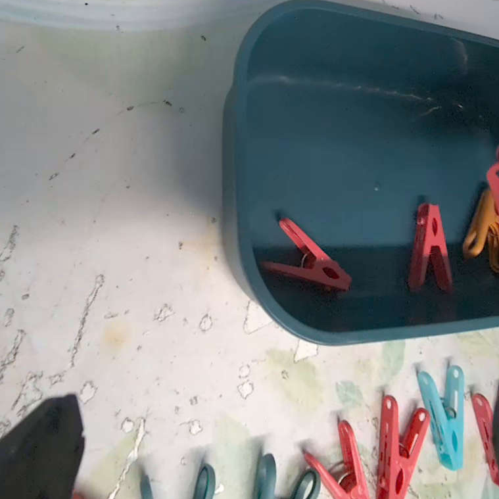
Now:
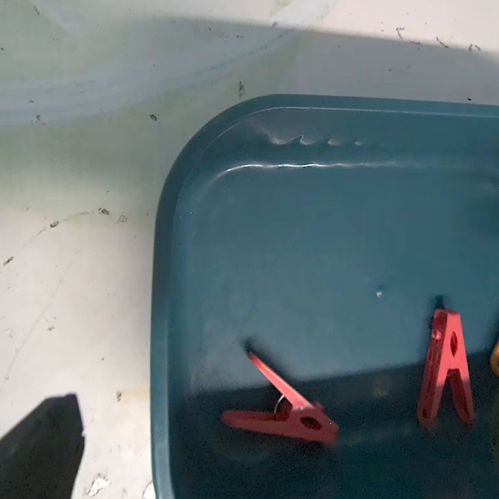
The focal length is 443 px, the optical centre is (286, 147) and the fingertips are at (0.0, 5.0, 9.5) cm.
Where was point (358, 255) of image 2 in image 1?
[360, 158]
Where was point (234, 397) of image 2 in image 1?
[266, 253]
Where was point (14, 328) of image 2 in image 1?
[100, 183]
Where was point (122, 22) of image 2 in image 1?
out of view
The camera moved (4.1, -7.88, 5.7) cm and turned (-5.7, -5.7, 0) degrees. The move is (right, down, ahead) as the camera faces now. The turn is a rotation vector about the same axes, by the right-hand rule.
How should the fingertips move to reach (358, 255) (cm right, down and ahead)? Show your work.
Same point in image 1: (360, 158)
Lens distortion: small
Without the rotation = (360, 158) rotated by (5.7, 5.7, 0) degrees = (407, 114)
Parallax in y = 114 − 255 = -141 px
Pixels from centre = 114 − 147 = -33 px
Depth = (focal length × move down − pixels from centre × move ahead) ÷ parallax = (443 × (-7.88) − (-33) × 5.7) ÷ (-141) = (-3490.84 − (-188.1)) ÷ (-141) = -3302.74 ÷ (-141) = 23.4 cm
Right of the camera ≈ 3.8 cm
Down from the camera ≈ 5.3 cm
From the fingertips = (right, down, depth) − fingertips = (3.8, 5.3, 23.4) − (0.0, 5.0, 9.5) = (3.8, 0.3, 13.9) cm
Between the fingers? no
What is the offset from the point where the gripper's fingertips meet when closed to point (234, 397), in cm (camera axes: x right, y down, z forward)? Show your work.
Same point in image 1: (266, 253)
Lens distortion: small
Without the rotation = (266, 253) rotated by (5.7, 5.7, 0) degrees = (310, 207)
Parallax in y = 207 − 397 = -190 px
Pixels from centre = 207 − 147 = 60 px
Depth = (focal length × move down − pixels from centre × move ahead) ÷ parallax = (443 × (-7.88) − 60 × 5.7) ÷ (-190) = (-3490.84 − 342) ÷ (-190) = -3832.84 ÷ (-190) = 20.2 cm
Right of the camera ≈ -2.4 cm
Down from the camera ≈ 10.6 cm
From the fingertips = (right, down, depth) − fingertips = (-2.4, 10.6, 20.2) − (0.0, 5.0, 9.5) = (-2.4, 5.6, 10.7) cm
Between the fingers? no
